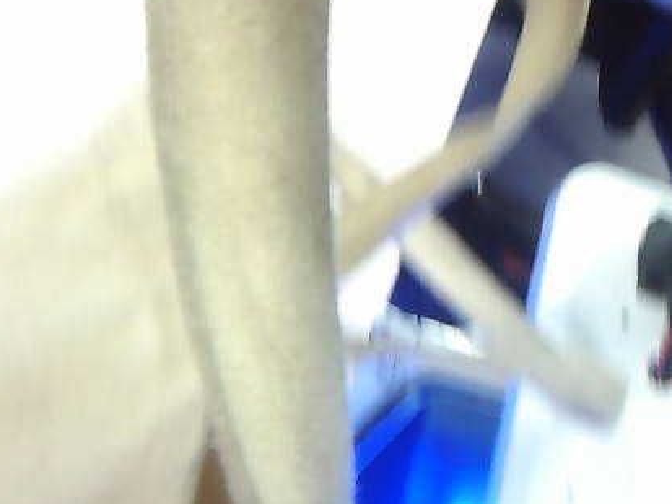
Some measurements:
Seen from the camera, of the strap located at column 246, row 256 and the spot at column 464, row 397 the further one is the spot at column 464, row 397.
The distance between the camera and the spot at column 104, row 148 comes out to 397 millimeters.
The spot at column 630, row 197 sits 442 millimeters from the camera.
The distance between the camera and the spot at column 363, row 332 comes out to 401 millimeters.
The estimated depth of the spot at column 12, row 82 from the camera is 408 millimeters.
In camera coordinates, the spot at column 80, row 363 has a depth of 352 millimeters.
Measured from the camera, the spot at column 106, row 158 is 393 millimeters away.
